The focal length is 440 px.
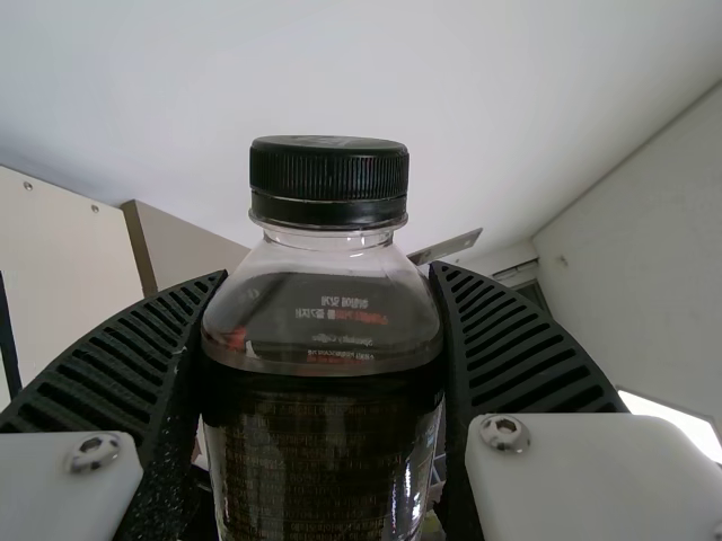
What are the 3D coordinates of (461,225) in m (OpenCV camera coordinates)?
(0.408, -0.152, 1.789)

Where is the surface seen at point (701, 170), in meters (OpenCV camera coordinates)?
(1.217, -0.332, 1.560)

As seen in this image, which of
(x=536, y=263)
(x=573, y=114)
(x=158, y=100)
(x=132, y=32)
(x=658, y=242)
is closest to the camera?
(x=132, y=32)

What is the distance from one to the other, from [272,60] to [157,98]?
17.8 cm

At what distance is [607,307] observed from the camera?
220.7 centimetres

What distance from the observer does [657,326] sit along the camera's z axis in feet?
6.296

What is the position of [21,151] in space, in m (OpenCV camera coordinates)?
(-0.507, -0.167, 0.650)

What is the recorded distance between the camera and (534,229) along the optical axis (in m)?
2.275

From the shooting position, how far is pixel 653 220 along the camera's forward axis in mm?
1803

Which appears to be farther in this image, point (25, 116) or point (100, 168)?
point (100, 168)

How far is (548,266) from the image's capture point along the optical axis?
2.625 metres

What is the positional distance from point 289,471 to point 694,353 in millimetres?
2186

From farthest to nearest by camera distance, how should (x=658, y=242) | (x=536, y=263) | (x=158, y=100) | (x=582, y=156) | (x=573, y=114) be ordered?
(x=536, y=263) → (x=658, y=242) → (x=582, y=156) → (x=573, y=114) → (x=158, y=100)

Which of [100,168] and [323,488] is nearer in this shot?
[323,488]

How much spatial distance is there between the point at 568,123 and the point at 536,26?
1.663 feet

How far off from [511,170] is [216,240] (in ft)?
3.052

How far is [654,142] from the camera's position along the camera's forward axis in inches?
67.35

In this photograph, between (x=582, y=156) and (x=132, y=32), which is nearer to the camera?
(x=132, y=32)

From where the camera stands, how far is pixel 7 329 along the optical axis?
0.556 m

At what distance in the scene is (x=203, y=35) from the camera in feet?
1.854

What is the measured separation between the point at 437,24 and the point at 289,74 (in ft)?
0.822

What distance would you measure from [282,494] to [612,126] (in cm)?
158.5

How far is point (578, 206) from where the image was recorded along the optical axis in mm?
2238
